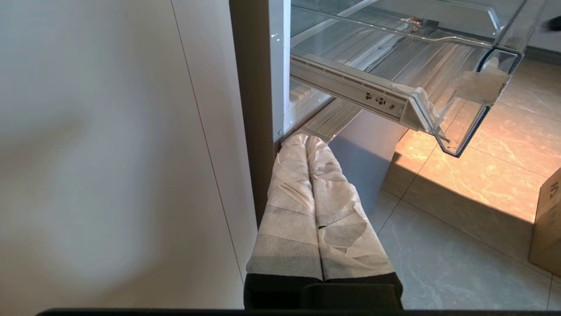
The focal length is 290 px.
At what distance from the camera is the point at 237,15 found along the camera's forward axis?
330 mm

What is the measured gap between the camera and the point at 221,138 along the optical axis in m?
0.372

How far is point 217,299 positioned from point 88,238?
0.390 m

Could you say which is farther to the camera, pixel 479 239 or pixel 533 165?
pixel 533 165

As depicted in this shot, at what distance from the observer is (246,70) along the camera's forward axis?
37.4 cm

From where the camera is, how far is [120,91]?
0.240 m

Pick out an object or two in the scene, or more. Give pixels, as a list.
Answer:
- drawer (438, 56)

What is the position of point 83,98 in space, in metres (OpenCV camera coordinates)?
(-0.151, -0.047, 0.220)

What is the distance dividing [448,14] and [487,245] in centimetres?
95.1

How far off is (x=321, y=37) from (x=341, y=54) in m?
0.051

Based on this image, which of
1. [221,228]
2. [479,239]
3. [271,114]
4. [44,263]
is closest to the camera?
[44,263]

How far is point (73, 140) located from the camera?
0.227m

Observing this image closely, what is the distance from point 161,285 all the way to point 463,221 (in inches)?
49.70

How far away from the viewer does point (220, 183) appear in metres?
0.416

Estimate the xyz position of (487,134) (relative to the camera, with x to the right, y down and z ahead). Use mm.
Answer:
(1173, -142, 1604)

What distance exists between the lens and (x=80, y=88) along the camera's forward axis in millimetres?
216

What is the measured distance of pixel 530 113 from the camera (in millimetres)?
1743
